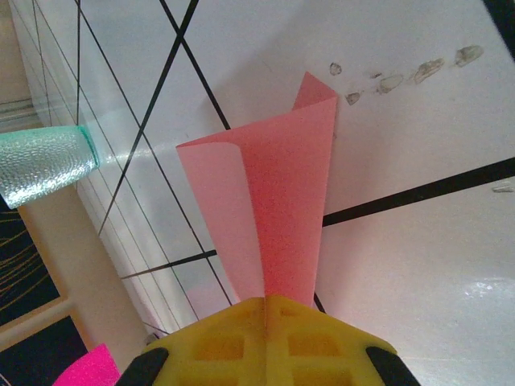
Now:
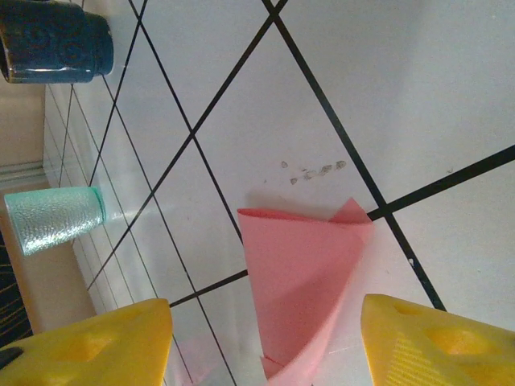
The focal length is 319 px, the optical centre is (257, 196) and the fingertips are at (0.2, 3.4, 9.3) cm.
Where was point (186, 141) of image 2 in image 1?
[173, 48]
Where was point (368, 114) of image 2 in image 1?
out of view
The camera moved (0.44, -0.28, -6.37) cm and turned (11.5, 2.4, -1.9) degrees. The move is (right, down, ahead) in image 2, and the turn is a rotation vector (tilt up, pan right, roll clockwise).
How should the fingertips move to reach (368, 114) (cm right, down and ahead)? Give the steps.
Same point in image 1: out of view, so can't triangulate
Depth ≈ 12.2 cm
Right of the camera = (x − centre x) × depth / focal length = (368 − 257) × 12.2 / 319 = 4.2 cm
Down from the camera = (y − centre y) × depth / focal length = (114 − 196) × 12.2 / 319 = -3.1 cm
Offset = (right, down, depth) − fingertips = (4.2, -3.1, 12.2) − (0.2, 3.4, 9.3) = (4.0, -6.5, 2.9) cm
Would closing now pinch that exact spot? no
